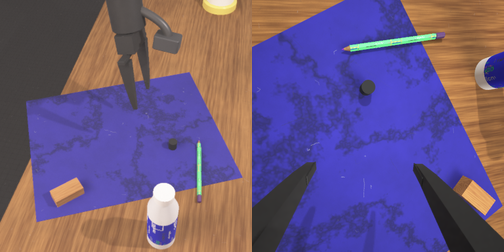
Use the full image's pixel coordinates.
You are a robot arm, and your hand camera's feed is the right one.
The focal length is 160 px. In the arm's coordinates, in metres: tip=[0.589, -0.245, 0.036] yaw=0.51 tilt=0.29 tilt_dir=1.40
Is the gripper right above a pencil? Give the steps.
Pencil: at (394, 42)
Going straight down, the gripper lands at: (351, 142)
Gap right in the image ≈ 0.051 m
Gap up in the image ≈ 0.126 m
Image right, in the arm's axes = (cos(yaw), sin(yaw)) = (cos(0.51), sin(0.51)) = (0.873, 0.488)
Image up, in the arm's axes = (-sin(yaw), cos(yaw)) = (-0.488, 0.873)
Move = gap right × image right + gap up × image up = 0.051 × (0.873, 0.488) + 0.126 × (-0.488, 0.873) = (-0.017, 0.135) m
New position = tip + move = (0.589, -0.245) + (-0.017, 0.135) = (0.572, -0.110) m
Distance to move = √((-0.017)² + 0.135²) = 0.136 m
Lined up (within 0.02 m)? 0.136 ≥ 0.02, so no
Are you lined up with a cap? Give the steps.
Cap: at (367, 87)
Going straight down, the gripper lands at: (351, 142)
Gap right in the image ≈ 0.017 m
Gap up in the image ≈ 0.066 m
Image right, in the arm's axes = (cos(yaw), sin(yaw)) = (cos(0.51), sin(0.51)) = (0.873, 0.488)
Image up, in the arm's axes = (-sin(yaw), cos(yaw)) = (-0.488, 0.873)
Move = gap right × image right + gap up × image up = 0.017 × (0.873, 0.488) + 0.066 × (-0.488, 0.873) = (-0.017, 0.066) m
New position = tip + move = (0.589, -0.245) + (-0.017, 0.066) = (0.572, -0.179) m
Distance to move = √((-0.017)² + 0.066²) = 0.068 m
Lined up (within 0.02 m)? 0.068 ≥ 0.02, so no
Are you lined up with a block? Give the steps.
Block: at (473, 195)
Going straight down, the gripper lands at: (351, 142)
Gap right in the image ≈ 0.170 m
Gap up in the image ≈ -0.075 m
Image right, in the arm's axes = (cos(yaw), sin(yaw)) = (cos(0.51), sin(0.51)) = (0.873, 0.488)
Image up, in the arm's axes = (-sin(yaw), cos(yaw)) = (-0.488, 0.873)
Move = gap right × image right + gap up × image up = 0.170 × (0.873, 0.488) + (-0.075) × (-0.488, 0.873) = (0.185, 0.017) m
New position = tip + move = (0.589, -0.245) + (0.185, 0.017) = (0.774, -0.228) m
Distance to move = √(0.185² + 0.017²) = 0.186 m
Lined up (within 0.02 m)? 0.186 ≥ 0.02, so no
